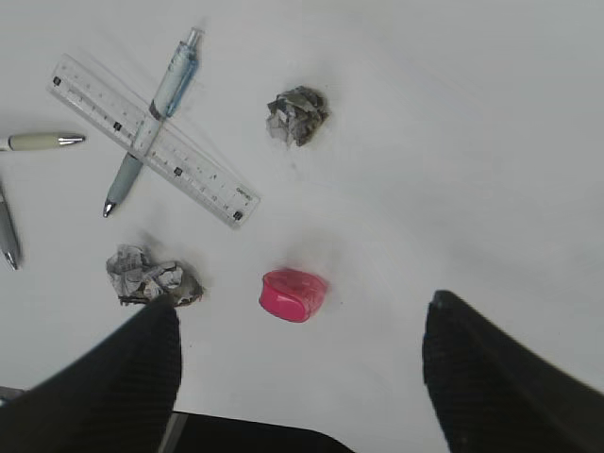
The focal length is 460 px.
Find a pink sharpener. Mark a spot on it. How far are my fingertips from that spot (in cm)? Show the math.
Where the fingertips would meet: at (299, 305), depth ≈ 12.1 cm
Pink sharpener: at (293, 296), depth ≈ 27.9 cm
Ahead = object depth - fingertip depth = 27.9 - 12.1 = 15.8 cm
Right of the fingertips ≈ -0.5 cm
Down from the fingertips ≈ 2.8 cm
Distance = √(ahead² + right² + down²) = √(15.8² + (-0.5)² + 2.8²) = 16.1 cm
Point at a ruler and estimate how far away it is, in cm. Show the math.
Location: (181, 164)
Opposite edges: (55, 70), (250, 213)
Span in pixels = √((250 - 55)² + (213 - 70)²) = 242 px
Actual span ≈ 16.1 cm
Distance from the camera = focal length · actual span / span in pixels = 460 · 16.1 / 242 = 30.6 cm
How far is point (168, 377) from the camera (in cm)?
10.9
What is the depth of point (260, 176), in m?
0.308
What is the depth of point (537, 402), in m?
0.071
